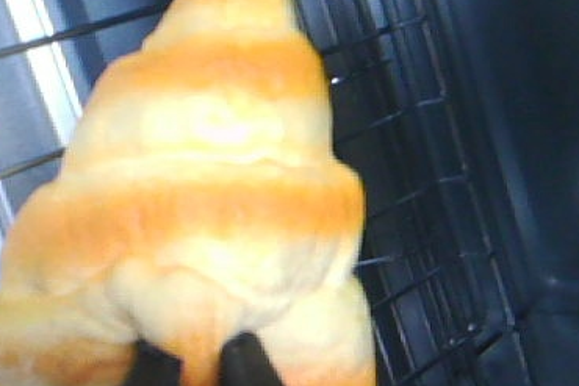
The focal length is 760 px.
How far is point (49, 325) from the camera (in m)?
0.11
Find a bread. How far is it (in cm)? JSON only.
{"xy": [199, 216], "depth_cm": 11.0}
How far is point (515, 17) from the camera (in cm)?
28.6
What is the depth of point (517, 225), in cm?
31.7
